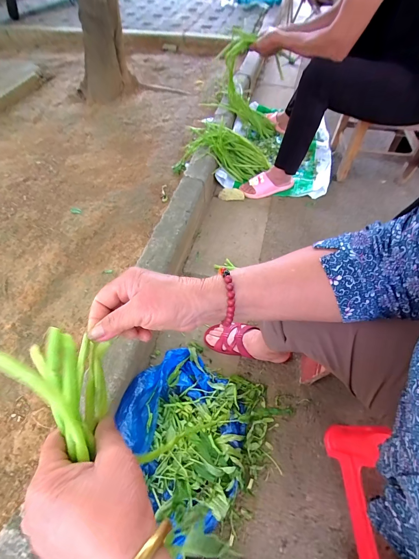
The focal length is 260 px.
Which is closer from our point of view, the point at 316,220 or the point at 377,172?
the point at 316,220

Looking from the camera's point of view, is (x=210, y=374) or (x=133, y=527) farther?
(x=210, y=374)

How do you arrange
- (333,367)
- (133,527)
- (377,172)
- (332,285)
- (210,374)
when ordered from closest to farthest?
(133,527), (332,285), (333,367), (210,374), (377,172)

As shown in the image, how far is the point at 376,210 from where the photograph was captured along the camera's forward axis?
1.057 metres

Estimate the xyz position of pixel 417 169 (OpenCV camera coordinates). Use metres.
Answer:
(0.834, -0.441, 1.058)

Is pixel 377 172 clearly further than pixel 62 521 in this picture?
Yes

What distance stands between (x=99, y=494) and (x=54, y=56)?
8.105ft

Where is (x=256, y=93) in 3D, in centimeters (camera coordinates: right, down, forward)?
(31.8, -124.5, 177.0)

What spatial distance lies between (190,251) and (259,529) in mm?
760

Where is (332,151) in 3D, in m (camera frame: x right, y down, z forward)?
(0.575, -0.596, 1.233)

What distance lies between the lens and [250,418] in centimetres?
65.6

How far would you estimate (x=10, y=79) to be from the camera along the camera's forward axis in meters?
1.535

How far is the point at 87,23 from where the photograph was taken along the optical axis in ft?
4.153

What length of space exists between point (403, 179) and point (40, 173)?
5.191 ft

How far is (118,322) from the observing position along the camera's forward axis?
252 millimetres

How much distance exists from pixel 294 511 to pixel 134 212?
100.8cm

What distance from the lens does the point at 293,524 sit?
55.5cm

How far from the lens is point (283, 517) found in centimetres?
56.2

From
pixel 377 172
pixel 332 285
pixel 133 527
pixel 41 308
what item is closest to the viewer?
pixel 133 527

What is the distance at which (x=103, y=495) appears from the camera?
0.586ft

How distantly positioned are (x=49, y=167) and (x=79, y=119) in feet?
1.313

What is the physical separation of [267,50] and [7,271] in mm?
1163

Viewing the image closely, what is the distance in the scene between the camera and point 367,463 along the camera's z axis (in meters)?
0.501
